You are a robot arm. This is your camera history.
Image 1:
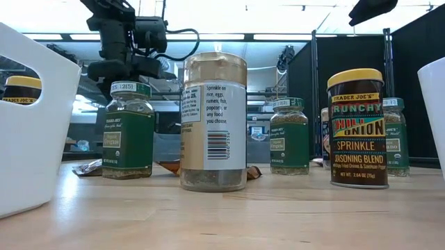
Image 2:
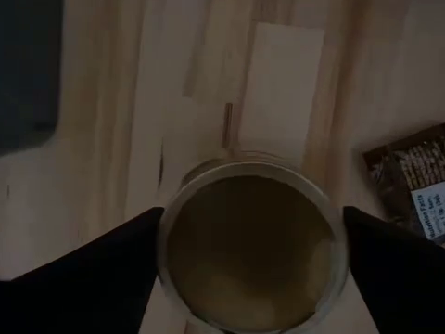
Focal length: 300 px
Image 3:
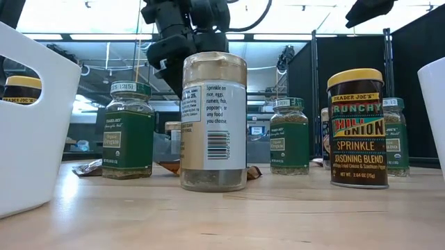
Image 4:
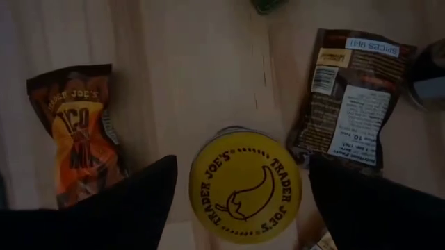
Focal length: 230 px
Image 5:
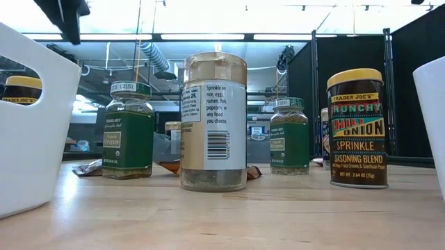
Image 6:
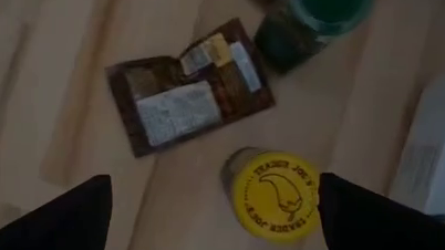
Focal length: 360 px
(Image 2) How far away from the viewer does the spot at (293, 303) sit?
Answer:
9.2cm
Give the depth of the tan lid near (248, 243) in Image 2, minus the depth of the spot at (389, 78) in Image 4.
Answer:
-8.8cm
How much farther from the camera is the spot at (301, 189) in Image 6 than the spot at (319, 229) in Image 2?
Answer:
10.1cm
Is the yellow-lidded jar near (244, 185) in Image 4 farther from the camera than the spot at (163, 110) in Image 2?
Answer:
no
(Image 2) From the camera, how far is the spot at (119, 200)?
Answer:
20.7cm
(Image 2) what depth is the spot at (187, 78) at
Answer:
19.1cm
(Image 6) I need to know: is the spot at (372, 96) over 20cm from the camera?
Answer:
yes
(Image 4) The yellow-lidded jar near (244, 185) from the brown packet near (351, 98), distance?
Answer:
14.1cm
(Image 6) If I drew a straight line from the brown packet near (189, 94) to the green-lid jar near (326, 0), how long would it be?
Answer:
12.6cm
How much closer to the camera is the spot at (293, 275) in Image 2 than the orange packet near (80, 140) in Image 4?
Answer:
9.3cm
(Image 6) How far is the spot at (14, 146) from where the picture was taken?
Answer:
29.1cm
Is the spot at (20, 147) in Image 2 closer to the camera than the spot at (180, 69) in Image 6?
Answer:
yes
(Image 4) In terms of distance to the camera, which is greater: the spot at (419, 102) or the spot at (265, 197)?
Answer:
the spot at (419, 102)
